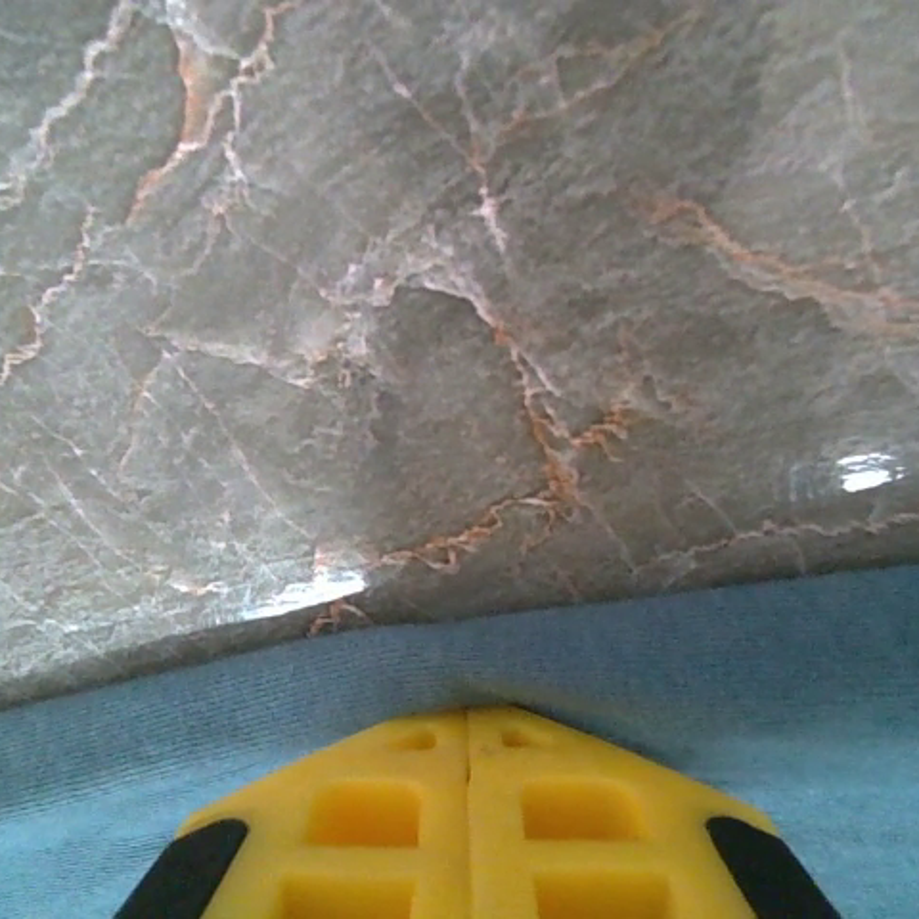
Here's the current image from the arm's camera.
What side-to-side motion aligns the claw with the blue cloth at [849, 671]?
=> 0.036 m to the right
